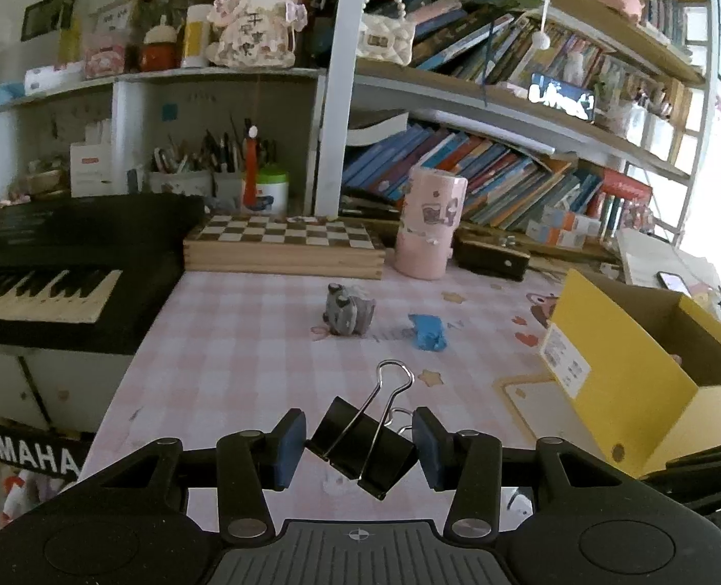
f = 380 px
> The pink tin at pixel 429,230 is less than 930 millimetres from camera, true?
yes
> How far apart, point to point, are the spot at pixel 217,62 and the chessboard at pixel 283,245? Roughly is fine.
334 millimetres
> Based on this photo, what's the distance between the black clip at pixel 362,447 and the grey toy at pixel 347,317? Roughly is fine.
265 millimetres
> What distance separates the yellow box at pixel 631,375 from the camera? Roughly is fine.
267 millimetres
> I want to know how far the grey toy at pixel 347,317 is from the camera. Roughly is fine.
397 millimetres
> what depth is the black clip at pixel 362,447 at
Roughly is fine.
135 millimetres
